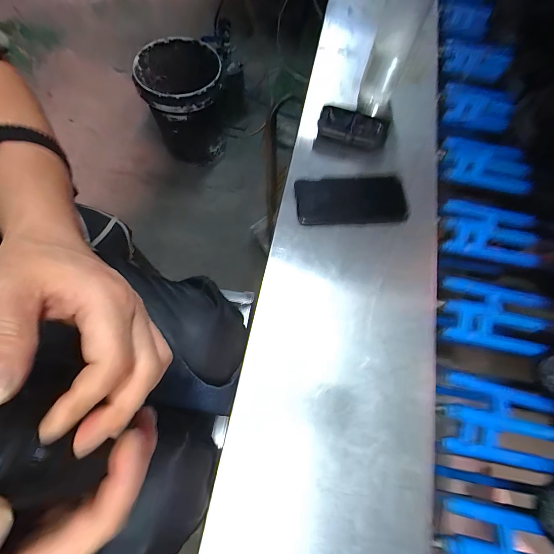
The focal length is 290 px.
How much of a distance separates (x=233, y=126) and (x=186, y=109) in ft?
1.447

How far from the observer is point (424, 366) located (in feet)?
1.175

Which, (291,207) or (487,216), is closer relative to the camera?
(291,207)

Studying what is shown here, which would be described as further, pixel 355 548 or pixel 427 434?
pixel 427 434

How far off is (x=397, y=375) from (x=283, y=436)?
0.508ft

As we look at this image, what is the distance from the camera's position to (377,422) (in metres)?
0.329

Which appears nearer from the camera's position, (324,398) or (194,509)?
(194,509)

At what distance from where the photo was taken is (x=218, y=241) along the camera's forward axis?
4.070ft

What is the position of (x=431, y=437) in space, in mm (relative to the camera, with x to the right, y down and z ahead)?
(179, 185, 330)

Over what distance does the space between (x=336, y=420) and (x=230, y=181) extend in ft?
3.824

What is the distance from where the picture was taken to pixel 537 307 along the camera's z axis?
434mm

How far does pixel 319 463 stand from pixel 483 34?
0.991 metres

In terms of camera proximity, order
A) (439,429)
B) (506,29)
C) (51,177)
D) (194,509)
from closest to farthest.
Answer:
(51,177) < (194,509) < (439,429) < (506,29)

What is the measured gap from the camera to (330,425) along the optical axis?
33.3 cm

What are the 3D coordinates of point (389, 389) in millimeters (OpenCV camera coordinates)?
(134, 134, 342)

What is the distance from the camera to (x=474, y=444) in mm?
357

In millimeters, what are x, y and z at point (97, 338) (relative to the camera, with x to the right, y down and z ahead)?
(-95, 32, 152)

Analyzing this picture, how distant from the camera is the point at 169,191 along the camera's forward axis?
4.292 ft

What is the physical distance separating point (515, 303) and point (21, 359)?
564 millimetres

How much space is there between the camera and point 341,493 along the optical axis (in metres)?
0.306

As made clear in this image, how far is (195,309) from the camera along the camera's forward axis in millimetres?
325

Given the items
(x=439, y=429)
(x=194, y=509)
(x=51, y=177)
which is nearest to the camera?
(x=51, y=177)

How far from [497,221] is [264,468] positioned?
51.5cm
